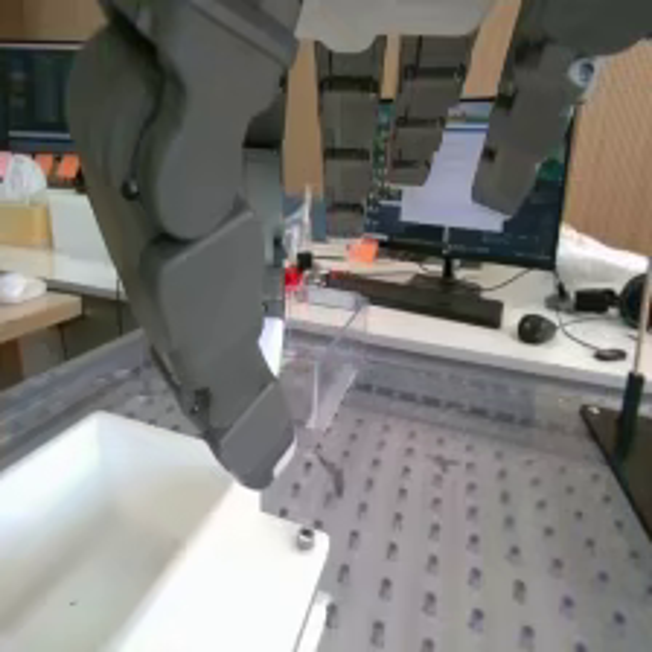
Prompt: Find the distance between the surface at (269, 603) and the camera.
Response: It's roughly 19.8 cm from the lens.

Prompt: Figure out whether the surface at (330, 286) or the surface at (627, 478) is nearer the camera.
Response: The surface at (627, 478), I think.

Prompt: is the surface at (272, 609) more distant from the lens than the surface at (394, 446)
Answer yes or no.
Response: No

